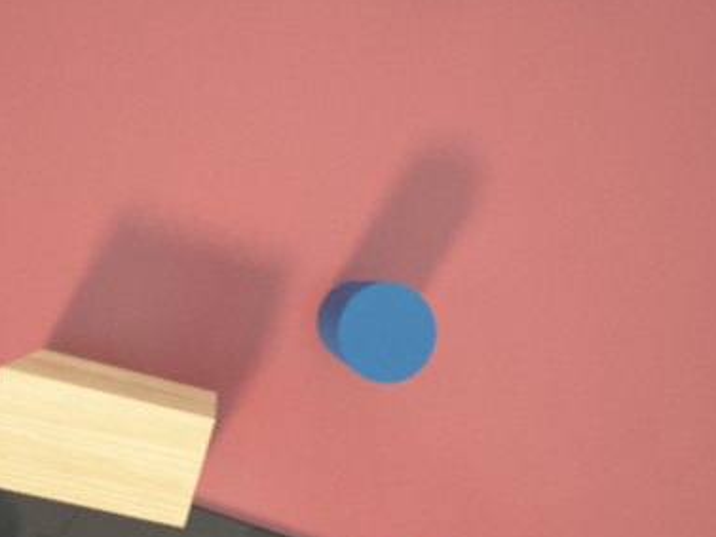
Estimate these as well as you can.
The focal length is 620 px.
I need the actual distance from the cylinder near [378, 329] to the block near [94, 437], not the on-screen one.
0.09 metres
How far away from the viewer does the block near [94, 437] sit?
0.17 metres
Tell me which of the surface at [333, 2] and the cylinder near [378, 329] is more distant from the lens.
the surface at [333, 2]
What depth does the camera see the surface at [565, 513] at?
0.25 metres
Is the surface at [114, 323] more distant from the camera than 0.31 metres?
nope
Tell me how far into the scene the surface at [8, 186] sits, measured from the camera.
0.21 metres
